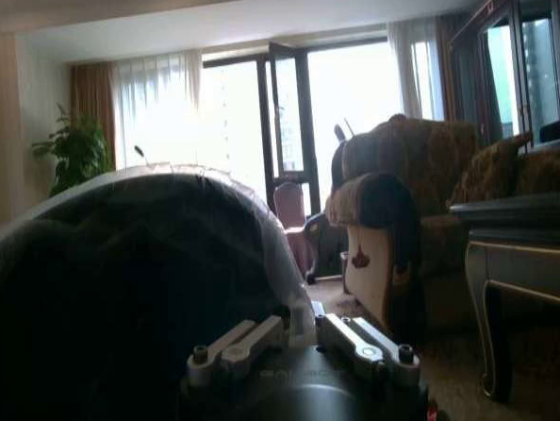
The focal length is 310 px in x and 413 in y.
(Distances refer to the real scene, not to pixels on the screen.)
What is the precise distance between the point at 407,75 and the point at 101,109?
403.2 centimetres

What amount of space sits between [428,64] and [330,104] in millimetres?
1360

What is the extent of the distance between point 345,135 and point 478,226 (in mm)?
2283

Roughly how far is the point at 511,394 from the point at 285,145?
11.181 feet

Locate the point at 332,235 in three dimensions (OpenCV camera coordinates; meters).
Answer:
(0.548, 0.196, 3.223)

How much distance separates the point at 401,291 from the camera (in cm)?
149.9

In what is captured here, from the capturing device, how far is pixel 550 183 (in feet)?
4.896

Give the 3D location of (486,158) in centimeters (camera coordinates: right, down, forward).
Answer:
(120.7, -22.9, 179.0)

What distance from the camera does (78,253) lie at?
0.210 meters

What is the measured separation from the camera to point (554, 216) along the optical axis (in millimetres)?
759

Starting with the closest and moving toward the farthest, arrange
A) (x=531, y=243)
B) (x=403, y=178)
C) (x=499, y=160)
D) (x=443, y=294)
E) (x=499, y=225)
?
(x=531, y=243), (x=499, y=225), (x=443, y=294), (x=499, y=160), (x=403, y=178)

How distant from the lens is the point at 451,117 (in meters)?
3.876

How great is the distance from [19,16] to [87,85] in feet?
3.040

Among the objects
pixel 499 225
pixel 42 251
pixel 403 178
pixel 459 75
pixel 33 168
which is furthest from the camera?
pixel 459 75

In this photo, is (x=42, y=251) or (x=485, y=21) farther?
(x=485, y=21)

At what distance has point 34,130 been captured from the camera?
10.459 ft

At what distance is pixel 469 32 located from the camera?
3523mm

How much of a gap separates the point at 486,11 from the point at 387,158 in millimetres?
2202

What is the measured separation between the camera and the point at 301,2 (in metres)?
3.322

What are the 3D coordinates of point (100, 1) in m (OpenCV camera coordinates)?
(-1.808, -1.576, 3.042)

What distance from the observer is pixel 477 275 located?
1.055 metres

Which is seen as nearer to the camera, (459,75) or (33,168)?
(33,168)

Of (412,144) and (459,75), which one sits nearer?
(412,144)
